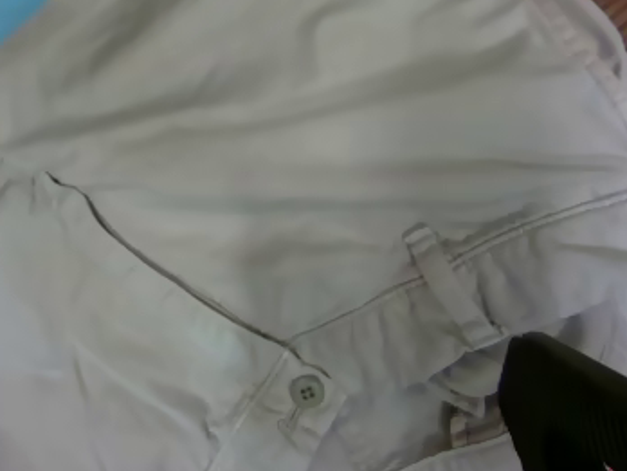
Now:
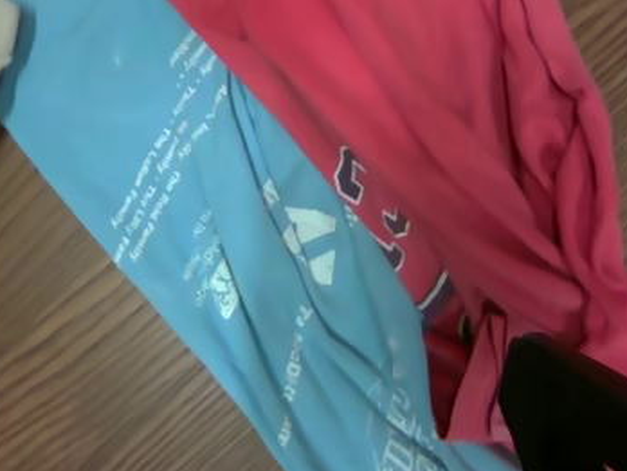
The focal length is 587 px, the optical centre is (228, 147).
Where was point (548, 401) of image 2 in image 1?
on the gripper
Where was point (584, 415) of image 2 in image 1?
on the gripper
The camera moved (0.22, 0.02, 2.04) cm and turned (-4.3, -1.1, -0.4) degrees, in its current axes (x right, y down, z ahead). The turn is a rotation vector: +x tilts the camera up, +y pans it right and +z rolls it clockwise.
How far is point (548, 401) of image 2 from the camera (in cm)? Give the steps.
In image 1: it moves with the camera, so can't triangulate
Depth ≈ 8.2 cm
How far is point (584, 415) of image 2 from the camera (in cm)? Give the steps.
In image 1: it moves with the camera, so can't triangulate
Depth ≈ 7.4 cm
